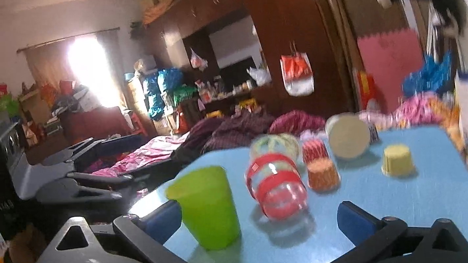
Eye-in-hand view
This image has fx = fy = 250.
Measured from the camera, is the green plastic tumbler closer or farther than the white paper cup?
Closer.

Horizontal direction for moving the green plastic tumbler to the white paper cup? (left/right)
Right.

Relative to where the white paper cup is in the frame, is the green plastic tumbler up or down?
Down.

